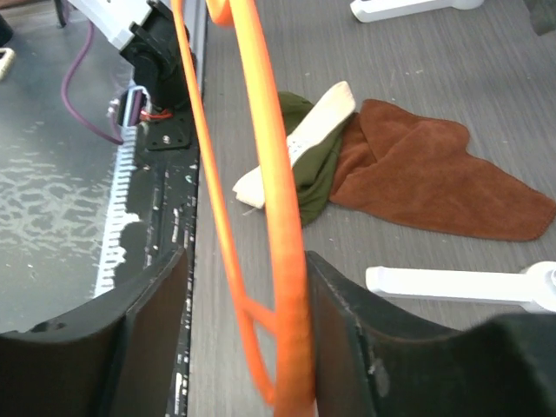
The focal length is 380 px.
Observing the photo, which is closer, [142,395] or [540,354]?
[540,354]

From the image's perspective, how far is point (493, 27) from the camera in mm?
609

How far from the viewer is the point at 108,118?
1.960ft

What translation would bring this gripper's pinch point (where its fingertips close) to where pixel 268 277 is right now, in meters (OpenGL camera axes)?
(0.002, -0.064, -0.309)

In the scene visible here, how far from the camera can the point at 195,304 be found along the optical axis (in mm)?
449

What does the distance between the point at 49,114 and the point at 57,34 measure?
215mm

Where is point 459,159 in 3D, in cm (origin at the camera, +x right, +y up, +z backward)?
(22.0, 6.0, -47.6)

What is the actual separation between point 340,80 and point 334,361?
0.558 metres

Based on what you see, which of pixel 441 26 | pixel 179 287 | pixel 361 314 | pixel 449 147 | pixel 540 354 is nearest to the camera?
pixel 540 354

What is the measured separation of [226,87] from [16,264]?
0.408 meters

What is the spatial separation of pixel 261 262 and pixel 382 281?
0.144 metres

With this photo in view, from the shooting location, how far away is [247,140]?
55.5 cm

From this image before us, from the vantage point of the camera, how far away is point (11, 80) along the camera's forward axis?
666 millimetres

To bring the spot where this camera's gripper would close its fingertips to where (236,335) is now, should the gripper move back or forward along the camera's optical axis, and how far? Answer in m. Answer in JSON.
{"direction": "forward", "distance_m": 0.280}

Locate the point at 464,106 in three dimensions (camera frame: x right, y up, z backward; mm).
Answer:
(259, 143, -546)

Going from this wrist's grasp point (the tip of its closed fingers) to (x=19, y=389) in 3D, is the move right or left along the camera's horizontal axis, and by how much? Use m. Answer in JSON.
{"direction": "left", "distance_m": 0.017}

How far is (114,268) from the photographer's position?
47.6cm

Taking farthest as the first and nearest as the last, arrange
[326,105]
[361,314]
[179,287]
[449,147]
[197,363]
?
1. [326,105]
2. [449,147]
3. [197,363]
4. [179,287]
5. [361,314]

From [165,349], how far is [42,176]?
1.850 ft

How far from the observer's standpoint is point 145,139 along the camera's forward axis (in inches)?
22.27

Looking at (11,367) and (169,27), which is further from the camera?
(169,27)

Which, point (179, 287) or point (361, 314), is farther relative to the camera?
point (179, 287)

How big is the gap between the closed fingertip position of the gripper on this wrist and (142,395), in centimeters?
7.0

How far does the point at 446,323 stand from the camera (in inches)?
16.43

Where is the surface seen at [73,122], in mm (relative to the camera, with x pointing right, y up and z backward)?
(-342, 145, -602)

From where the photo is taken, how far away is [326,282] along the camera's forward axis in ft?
0.351

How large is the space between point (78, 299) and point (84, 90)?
377 mm
